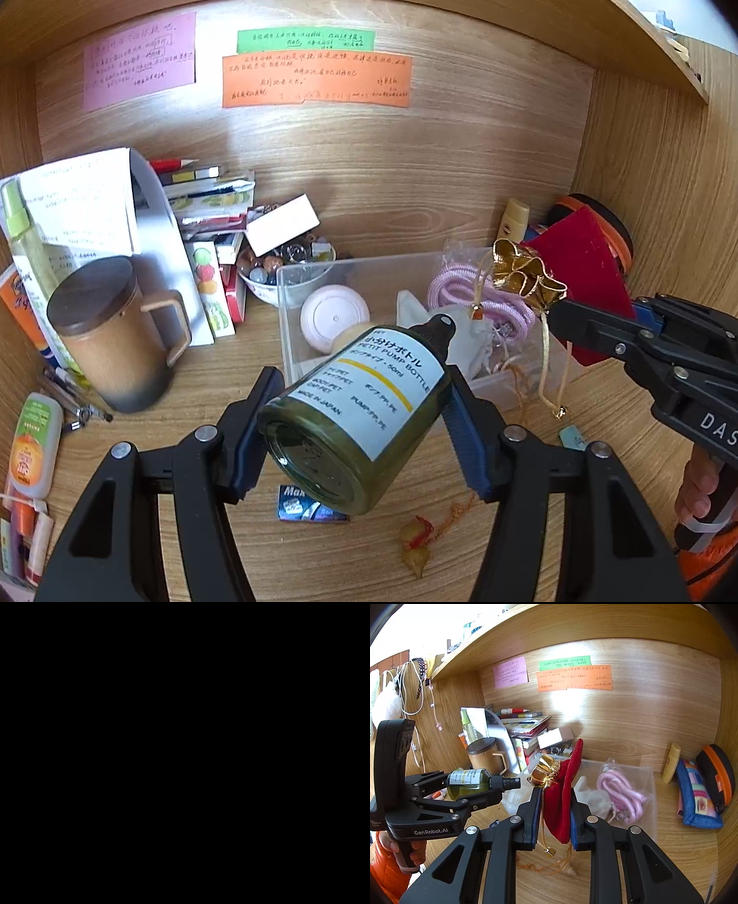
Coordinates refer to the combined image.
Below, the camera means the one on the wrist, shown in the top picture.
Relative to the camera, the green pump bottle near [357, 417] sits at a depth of 7.0 cm.
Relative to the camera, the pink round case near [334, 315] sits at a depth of 26.3 cm.
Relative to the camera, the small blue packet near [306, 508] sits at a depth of 17.4 cm.
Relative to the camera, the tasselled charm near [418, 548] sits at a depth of 15.0 cm.
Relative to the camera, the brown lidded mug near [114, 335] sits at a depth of 16.8 cm.
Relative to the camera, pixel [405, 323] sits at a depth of 27.2 cm.
